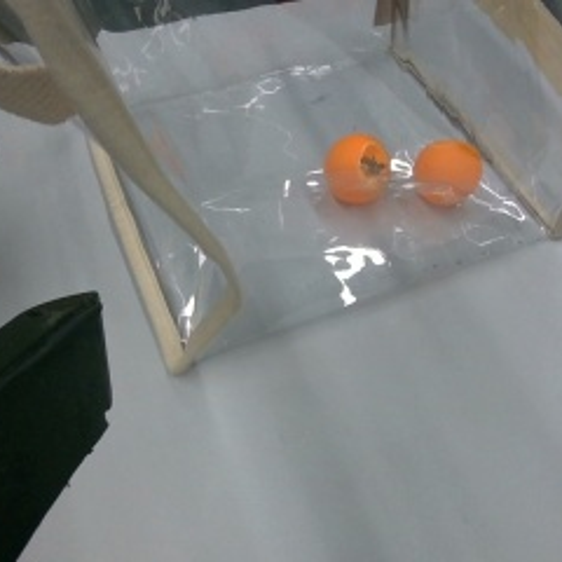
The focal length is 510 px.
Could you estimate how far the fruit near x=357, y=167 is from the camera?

Looks like 11.7 inches.

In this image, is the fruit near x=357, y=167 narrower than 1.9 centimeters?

No

